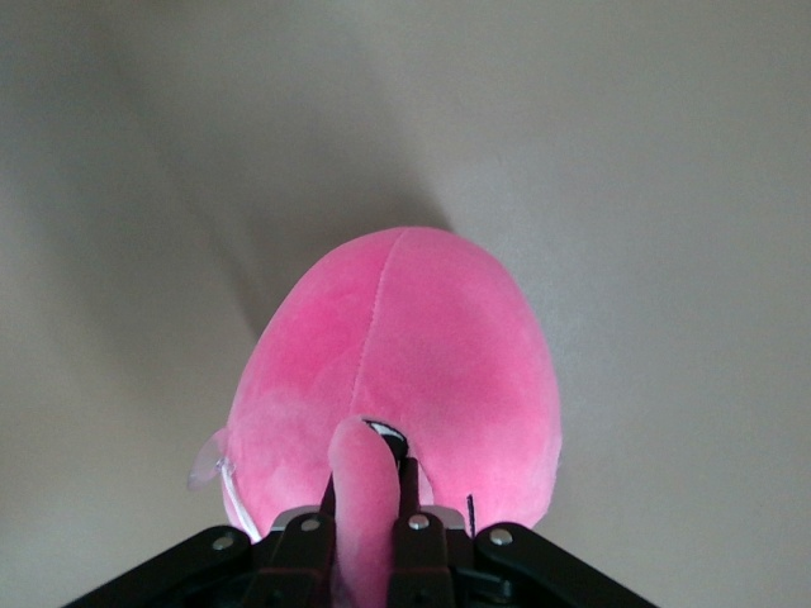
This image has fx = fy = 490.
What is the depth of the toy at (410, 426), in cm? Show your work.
Real span: about 13.5 cm
Edge pixels: (271, 322), (537, 521)
Span in the image = sqrt((537 - 271)^2 + (521 - 322)^2) = 332 px
Depth = focal length * real span / span in the image = 490 * 13.5 / 332 = 19.9 cm
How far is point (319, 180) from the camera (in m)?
0.362
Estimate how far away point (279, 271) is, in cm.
37.4
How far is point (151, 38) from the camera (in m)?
0.356
